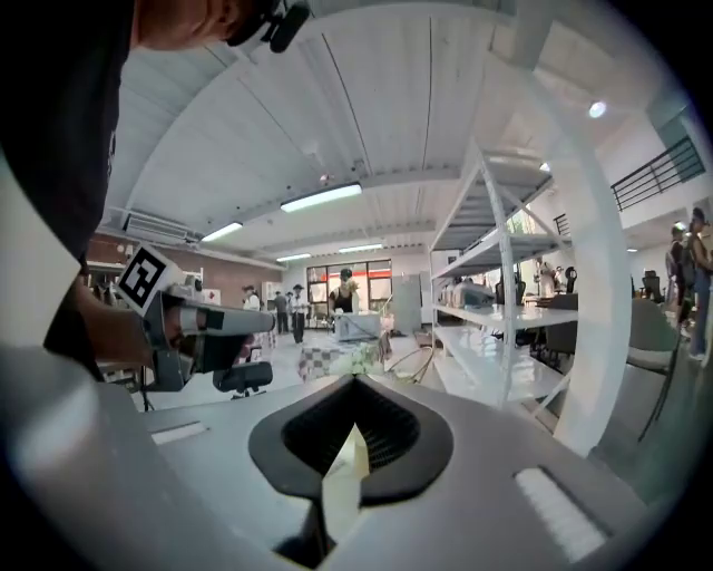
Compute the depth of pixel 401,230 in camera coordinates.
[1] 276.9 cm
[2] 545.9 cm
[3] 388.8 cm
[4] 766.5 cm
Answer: 3
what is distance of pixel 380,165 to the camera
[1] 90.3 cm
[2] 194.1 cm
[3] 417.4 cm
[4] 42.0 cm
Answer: 2
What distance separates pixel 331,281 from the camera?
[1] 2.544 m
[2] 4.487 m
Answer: 2
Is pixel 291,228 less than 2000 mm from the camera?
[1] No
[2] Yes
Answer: 1
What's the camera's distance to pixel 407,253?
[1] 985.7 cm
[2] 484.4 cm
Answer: 2
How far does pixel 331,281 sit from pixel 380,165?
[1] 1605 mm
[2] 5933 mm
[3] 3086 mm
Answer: 3
